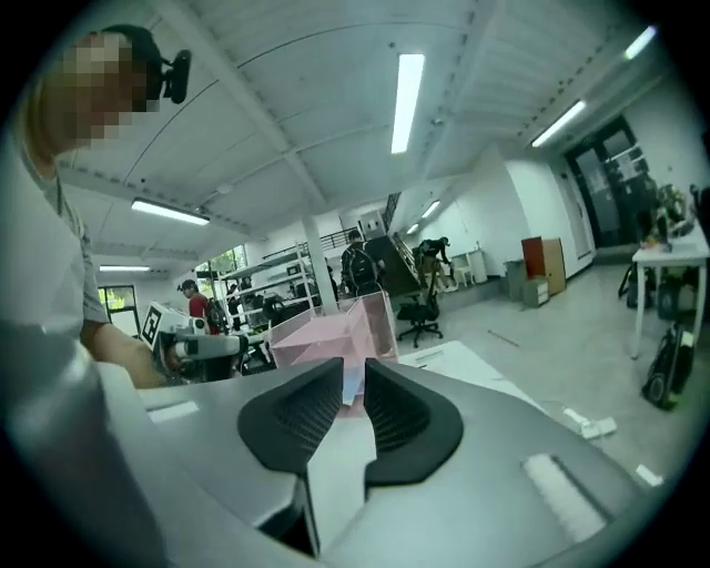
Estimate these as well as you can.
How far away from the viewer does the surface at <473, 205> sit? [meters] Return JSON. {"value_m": 3.31}
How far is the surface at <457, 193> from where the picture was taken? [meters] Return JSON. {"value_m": 3.72}
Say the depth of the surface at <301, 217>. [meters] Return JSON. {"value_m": 3.40}
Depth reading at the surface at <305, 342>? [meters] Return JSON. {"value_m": 0.40}
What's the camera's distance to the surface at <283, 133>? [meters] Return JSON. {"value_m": 1.46}
